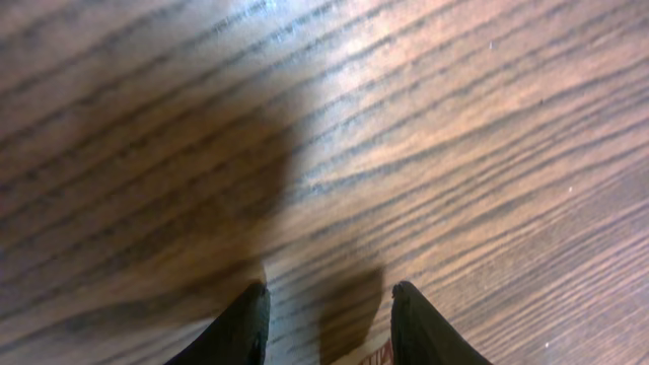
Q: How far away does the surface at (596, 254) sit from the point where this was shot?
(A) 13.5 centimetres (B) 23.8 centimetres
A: (A) 13.5 centimetres
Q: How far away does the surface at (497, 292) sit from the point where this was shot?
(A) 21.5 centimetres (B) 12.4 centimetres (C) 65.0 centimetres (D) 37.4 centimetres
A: (B) 12.4 centimetres
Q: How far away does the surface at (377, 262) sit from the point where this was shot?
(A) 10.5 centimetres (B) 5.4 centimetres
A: (A) 10.5 centimetres
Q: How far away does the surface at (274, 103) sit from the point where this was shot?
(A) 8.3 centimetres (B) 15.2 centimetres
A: (A) 8.3 centimetres
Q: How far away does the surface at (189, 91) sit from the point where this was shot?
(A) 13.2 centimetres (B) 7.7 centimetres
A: (B) 7.7 centimetres
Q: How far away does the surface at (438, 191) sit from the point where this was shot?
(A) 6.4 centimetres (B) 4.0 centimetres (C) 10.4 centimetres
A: (C) 10.4 centimetres
